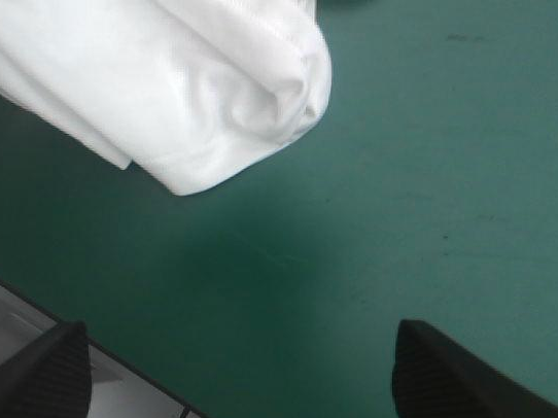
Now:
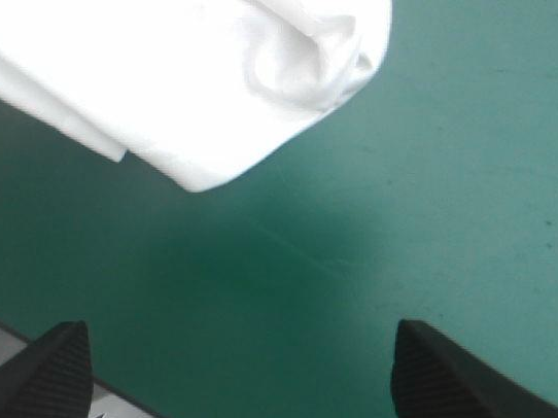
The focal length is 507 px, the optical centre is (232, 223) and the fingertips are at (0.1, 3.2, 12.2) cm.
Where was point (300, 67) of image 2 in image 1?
[263, 113]
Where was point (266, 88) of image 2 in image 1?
[239, 125]
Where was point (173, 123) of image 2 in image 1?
[168, 143]
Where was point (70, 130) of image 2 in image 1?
[92, 144]
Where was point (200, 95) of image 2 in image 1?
[189, 125]
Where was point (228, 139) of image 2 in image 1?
[208, 158]
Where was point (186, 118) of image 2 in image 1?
[178, 141]
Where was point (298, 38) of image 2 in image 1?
[262, 92]
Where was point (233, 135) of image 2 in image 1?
[212, 156]
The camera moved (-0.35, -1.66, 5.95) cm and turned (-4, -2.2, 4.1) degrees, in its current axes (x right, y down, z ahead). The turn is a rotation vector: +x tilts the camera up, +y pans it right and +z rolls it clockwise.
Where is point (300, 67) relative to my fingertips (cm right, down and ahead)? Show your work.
Match in image 1: (263, 113)
Lens distortion: small
Without the rotation = (263, 113) rotated by (4, 2.2, -4.1) degrees = (274, 72)
Disparity in x = 274 - 300 = -26 px
Pixels from centre = 274 - 232 = 42 px
Depth = (focal length · move right - pixels from centre · move ahead) / disparity = (507 · (-0.35) - 42 · 5.95) / (-26) = (-177.45 - 249.9) / (-26) = -427.35 / (-26) = 16.4 cm
Right of the camera = (x - centre x) · depth / focal length = (300 - 232) · 16.4 / 507 = 2.2 cm
Down from the camera = (y - centre y) · depth / focal length = (67 - 223) · 16.4 / 507 = -5.0 cm
Offset = (right, down, depth) - fingertips = (2.2, -5.0, 16.4) - (0.1, 3.2, 12.2) = (2.1, -8.2, 4.2) cm
Between the fingers? no
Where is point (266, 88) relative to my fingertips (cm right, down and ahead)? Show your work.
Match in image 1: (239, 125)
Lens distortion: small
Without the rotation = (239, 125) rotated by (4, 2.2, -4.1) degrees = (250, 87)
Disparity in x = 250 - 266 = -16 px
Pixels from centre = 250 - 232 = 18 px
Depth = (focal length · move right - pixels from centre · move ahead) / disparity = (507 · (-0.35) - 18 · 5.95) / (-16) = (-177.45 - 107.1) / (-16) = -284.55 / (-16) = 17.8 cm
Right of the camera = (x - centre x) · depth / focal length = (266 - 232) · 17.8 / 507 = 1.2 cm
Down from the camera = (y - centre y) · depth / focal length = (88 - 223) · 17.8 / 507 = -4.7 cm
Offset = (right, down, depth) - fingertips = (1.2, -4.7, 17.8) - (0.1, 3.2, 12.2) = (1.1, -7.9, 5.6) cm
Between the fingers? no
